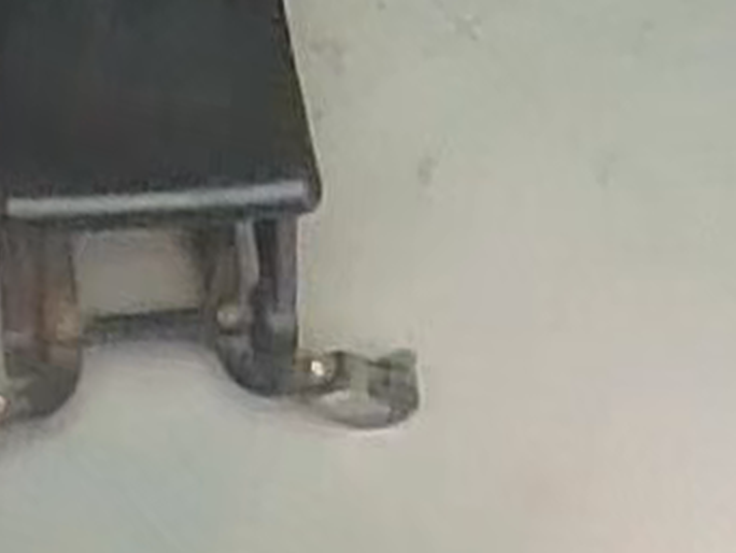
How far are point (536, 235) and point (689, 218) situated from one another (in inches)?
5.64

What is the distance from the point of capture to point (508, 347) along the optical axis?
5.379ft

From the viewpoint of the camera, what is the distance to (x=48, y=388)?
129.9 cm

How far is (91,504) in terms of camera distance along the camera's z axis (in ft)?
4.47

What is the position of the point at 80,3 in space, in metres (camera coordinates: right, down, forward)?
(-0.242, -0.231, 1.406)

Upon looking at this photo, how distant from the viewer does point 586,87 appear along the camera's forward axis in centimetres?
165.8

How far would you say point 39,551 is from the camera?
1.33 meters

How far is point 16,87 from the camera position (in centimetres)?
146.0

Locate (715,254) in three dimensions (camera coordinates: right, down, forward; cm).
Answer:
(32.5, -1.9, 162.5)

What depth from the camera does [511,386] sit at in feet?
5.37

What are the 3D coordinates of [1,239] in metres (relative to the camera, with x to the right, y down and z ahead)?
(-0.317, -0.032, 1.426)

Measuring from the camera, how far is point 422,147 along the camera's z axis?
1623mm

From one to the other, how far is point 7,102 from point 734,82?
70.8 cm

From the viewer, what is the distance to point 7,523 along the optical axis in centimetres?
132.5
